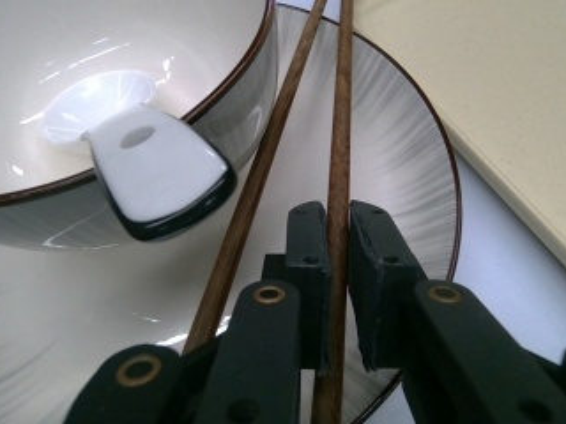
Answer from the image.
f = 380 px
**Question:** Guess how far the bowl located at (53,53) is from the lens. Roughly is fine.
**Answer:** 138 mm

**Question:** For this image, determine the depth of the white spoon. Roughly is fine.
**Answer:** 56 mm

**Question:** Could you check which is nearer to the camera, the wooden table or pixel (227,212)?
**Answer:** I don't see the wooden table anywhere in the frame.

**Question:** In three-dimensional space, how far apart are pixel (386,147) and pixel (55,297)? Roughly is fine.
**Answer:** 129 mm

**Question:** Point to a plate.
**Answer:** (398,151)

